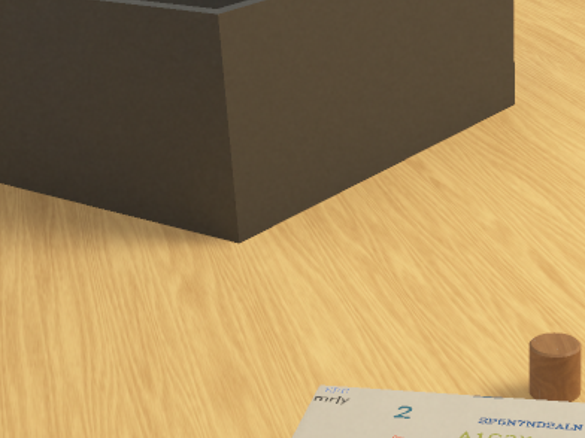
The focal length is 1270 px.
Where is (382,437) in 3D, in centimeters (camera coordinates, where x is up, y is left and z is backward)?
(-10.4, -4.3, -59.9)

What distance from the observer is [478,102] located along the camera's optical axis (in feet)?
3.80

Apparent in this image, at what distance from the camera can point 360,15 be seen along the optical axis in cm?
99.4

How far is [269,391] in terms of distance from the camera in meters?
0.72

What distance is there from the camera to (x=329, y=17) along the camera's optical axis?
964mm

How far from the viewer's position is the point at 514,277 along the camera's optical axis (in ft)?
2.75

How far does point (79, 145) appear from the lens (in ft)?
3.32

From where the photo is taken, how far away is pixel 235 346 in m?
0.78

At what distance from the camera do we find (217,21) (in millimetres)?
872
